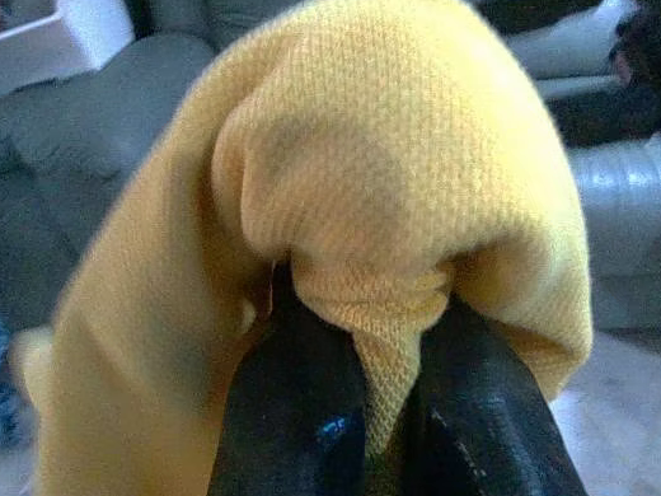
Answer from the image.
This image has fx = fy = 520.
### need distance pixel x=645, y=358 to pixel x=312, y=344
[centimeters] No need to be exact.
111 centimeters

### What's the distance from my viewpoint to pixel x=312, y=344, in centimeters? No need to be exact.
6 centimeters

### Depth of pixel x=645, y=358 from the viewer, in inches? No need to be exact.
38 inches

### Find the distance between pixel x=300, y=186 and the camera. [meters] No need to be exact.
0.06 meters

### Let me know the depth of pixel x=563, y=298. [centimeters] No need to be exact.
7 centimeters

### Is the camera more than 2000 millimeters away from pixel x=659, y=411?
no

